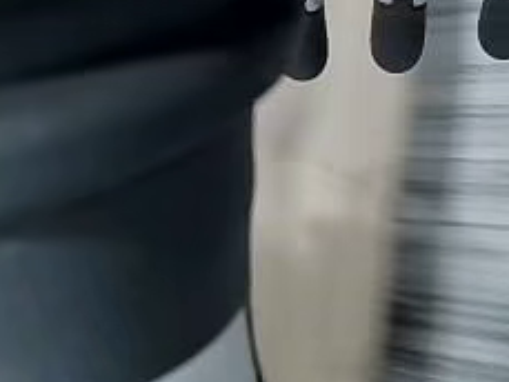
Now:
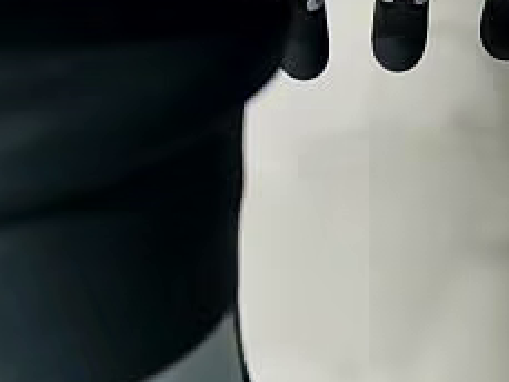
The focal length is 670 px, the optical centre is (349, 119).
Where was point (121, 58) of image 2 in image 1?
on the gripper
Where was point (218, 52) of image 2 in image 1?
on the gripper
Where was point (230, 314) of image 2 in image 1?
on the gripper
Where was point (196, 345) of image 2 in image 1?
on the gripper
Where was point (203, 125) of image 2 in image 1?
on the gripper
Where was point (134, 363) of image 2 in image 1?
on the gripper
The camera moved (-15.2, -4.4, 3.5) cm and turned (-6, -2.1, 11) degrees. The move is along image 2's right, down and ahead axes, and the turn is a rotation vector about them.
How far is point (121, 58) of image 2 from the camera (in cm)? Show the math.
In image 1: it moves with the camera, so can't triangulate
Depth ≈ 5.4 cm
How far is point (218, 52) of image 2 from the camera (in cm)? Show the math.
In image 1: it moves with the camera, so can't triangulate
Depth ≈ 6.1 cm
